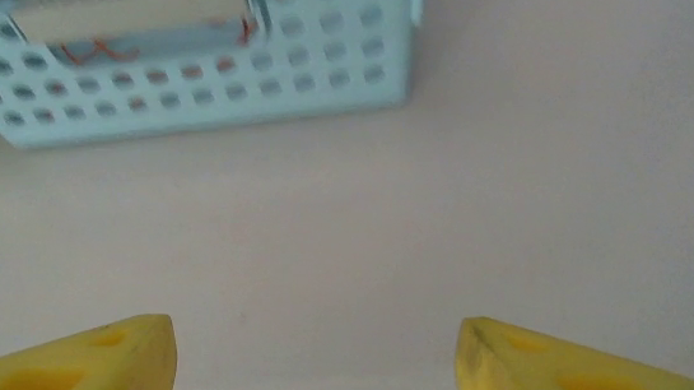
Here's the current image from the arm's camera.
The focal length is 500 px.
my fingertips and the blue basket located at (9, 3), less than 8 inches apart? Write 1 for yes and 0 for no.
1

